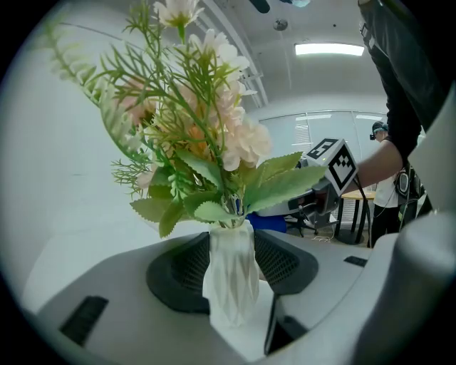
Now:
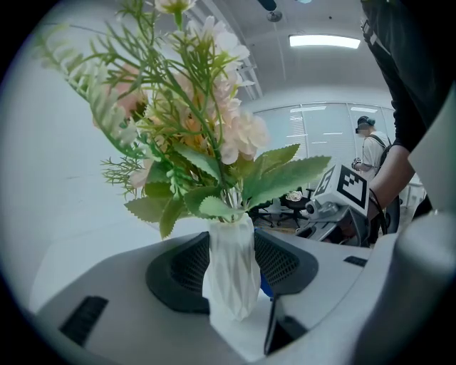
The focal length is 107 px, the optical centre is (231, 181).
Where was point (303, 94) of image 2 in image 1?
[309, 102]
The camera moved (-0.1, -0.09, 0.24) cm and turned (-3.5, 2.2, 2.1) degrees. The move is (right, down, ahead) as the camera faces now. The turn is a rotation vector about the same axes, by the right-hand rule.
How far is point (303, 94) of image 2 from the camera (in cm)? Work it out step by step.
In image 1: (309, 102)
Lens distortion: too large to triangulate
Depth by eye ≈ 161.2 cm
